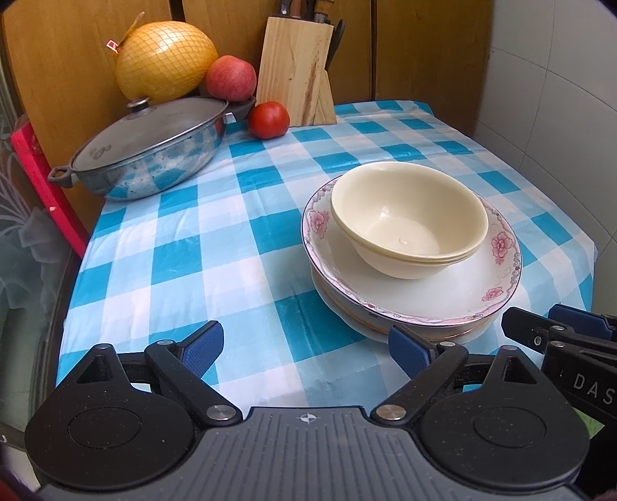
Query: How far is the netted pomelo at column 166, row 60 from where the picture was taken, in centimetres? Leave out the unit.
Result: 29.2
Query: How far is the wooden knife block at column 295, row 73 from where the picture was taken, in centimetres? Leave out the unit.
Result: 41.4
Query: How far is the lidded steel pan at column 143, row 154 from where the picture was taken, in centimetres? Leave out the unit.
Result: 27.9
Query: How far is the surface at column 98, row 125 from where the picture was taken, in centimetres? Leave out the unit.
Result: 42.2
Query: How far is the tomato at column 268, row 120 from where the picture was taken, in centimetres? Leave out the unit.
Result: 41.7
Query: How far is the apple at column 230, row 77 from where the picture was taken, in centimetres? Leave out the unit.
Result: 34.8
